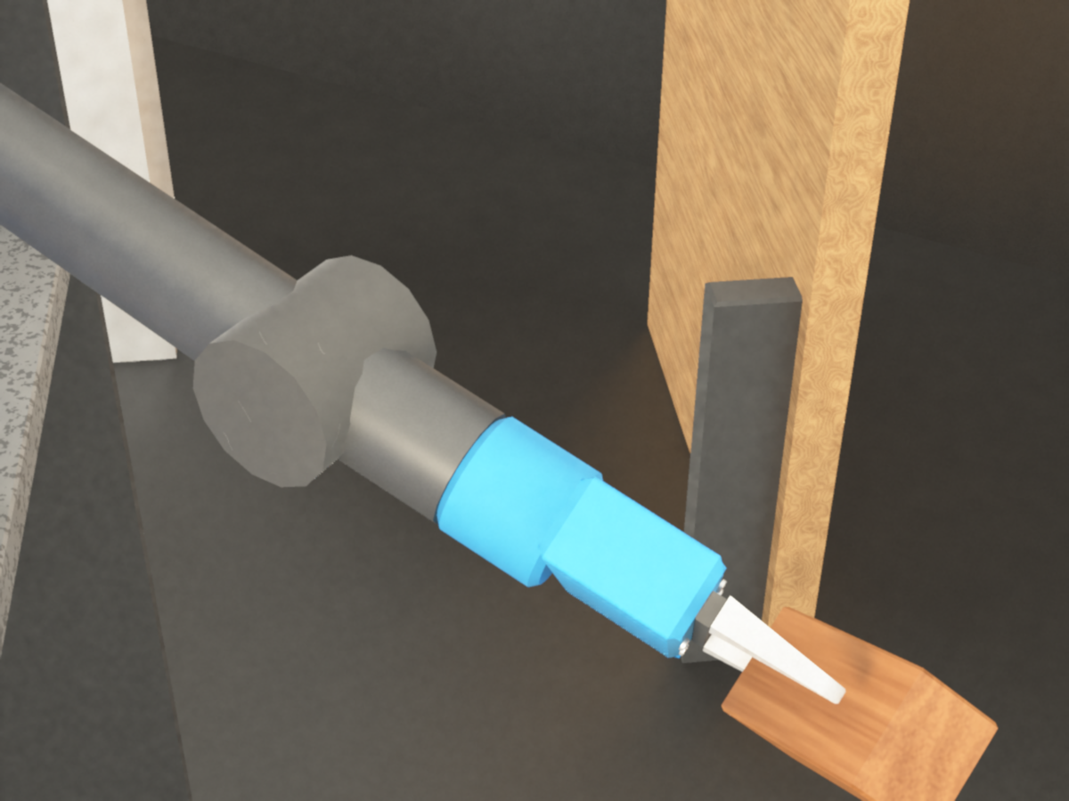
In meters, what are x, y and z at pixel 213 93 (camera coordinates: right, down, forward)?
(-0.659, -0.630, 3.340)

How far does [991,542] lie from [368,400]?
1.821 m

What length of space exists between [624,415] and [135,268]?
74.56 inches

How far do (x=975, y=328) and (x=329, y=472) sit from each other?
109.1cm

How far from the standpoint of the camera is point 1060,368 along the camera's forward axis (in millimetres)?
2588

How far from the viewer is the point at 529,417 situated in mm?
2473

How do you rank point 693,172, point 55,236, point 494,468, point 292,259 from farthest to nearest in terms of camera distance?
1. point 292,259
2. point 693,172
3. point 55,236
4. point 494,468

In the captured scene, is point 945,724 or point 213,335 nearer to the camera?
point 945,724

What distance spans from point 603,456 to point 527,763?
23.36 inches

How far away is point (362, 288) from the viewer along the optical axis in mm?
602

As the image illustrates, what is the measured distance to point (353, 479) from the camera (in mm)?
2353

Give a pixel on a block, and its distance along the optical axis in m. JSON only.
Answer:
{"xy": [872, 723], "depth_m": 0.530}

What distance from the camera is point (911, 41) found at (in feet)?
8.911

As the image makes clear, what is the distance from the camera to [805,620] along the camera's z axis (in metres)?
0.586

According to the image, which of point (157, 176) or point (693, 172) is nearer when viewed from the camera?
point (693, 172)

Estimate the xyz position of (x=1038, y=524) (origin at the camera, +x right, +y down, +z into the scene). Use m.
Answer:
(0.707, 0.174, 2.285)

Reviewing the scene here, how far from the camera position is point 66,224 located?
2.034 ft

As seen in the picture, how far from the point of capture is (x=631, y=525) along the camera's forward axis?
0.524m
